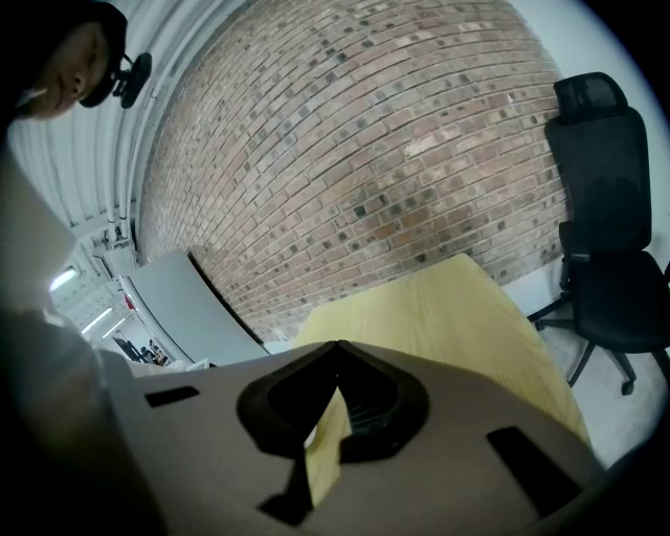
depth reading for the spot at (x=445, y=217) ... 53 centimeters
depth reading for the spot at (x=288, y=287) ... 91 centimeters
depth reading for the spot at (x=414, y=154) ... 47 centimeters
depth reading for the spot at (x=291, y=327) ... 110 centimeters
depth reading for the spot at (x=312, y=194) ... 63 centimeters
depth reading for the spot at (x=240, y=248) ... 88 centimeters
est. distance the spot at (x=288, y=287) to the spot at (x=240, y=248) ... 38 centimeters
